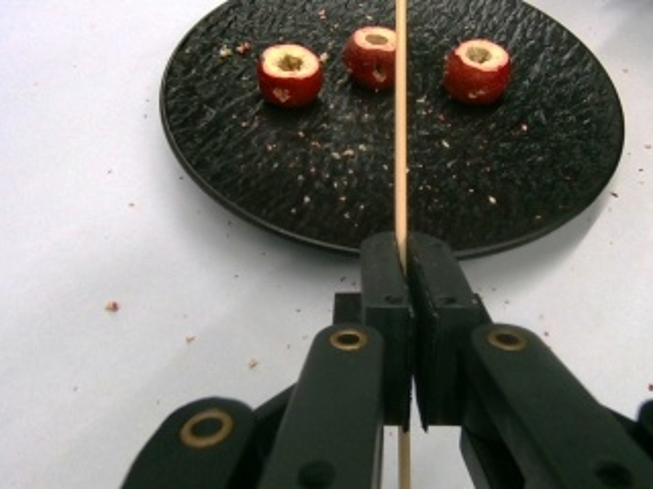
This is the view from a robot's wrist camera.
Poking the round black plate @ (x=513, y=159) so it moves toward the image's vertical centre line: right or left side?
Answer:
Right.
If you read the photo like a line of Hebrew text, does the round black plate @ (x=513, y=159) come before or after the middle?
Answer:
Before.
